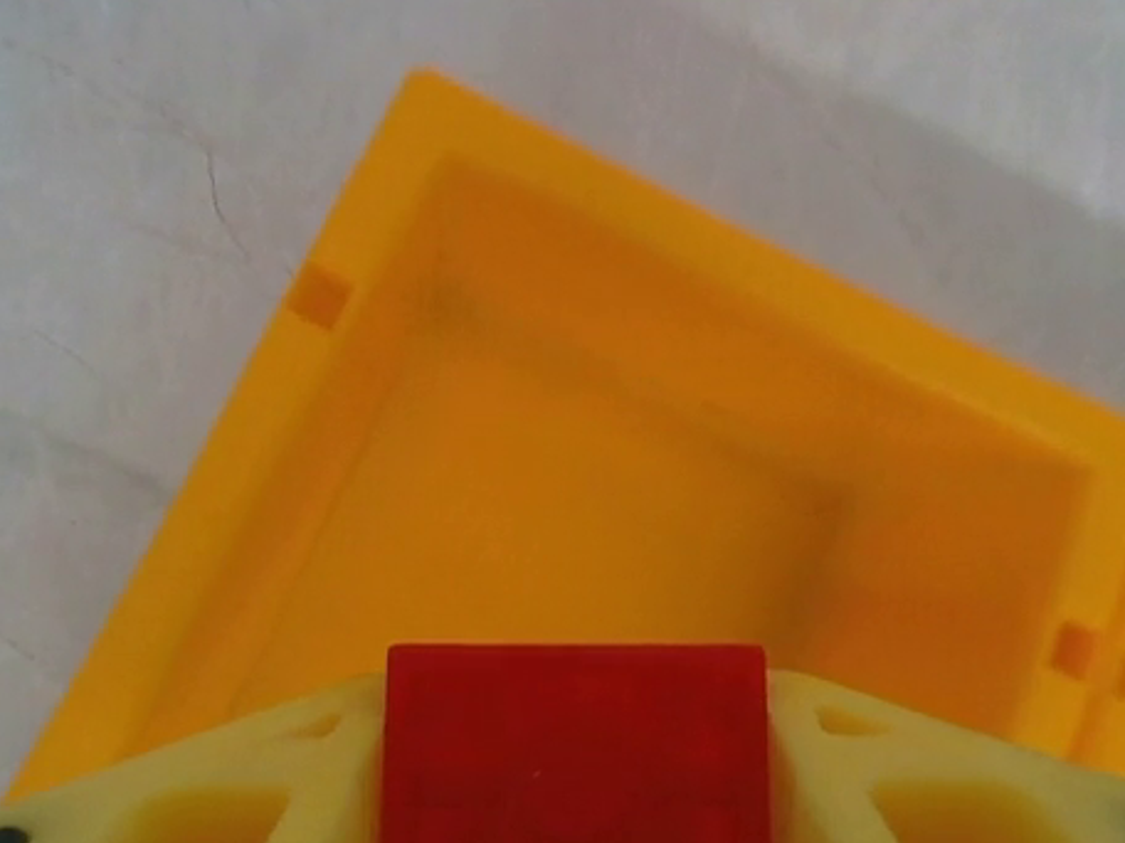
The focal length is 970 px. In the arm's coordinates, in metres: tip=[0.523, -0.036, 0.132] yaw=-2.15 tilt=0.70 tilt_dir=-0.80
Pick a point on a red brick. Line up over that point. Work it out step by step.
Red brick: pixel (576, 787)
Spot straight below the gripper: (576, 726)
Error right in the picture: about -0.004 m
Error up in the picture: about -0.001 m
Picture right, in the arm's axes = (cos(yaw), sin(yaw)) = (cos(-2.15), sin(-2.15)) = (-0.547, -0.837)
Picture up, in the arm's axes = (-sin(yaw), cos(yaw)) = (0.837, -0.547)
Move = error right * picture right + error up * picture up = -0.004 * (-0.547, -0.837) + (-0.001) * (0.837, -0.547) = (0.001, 0.004) m
New position = tip + move = (0.523, -0.036) + (0.001, 0.004) = (0.524, -0.032) m
Distance to move = sqrt(0.001^2 + 0.004^2) = 0.004 m
Lined up before moving (within 0.02 m)? 0.004 < 0.02, so yes
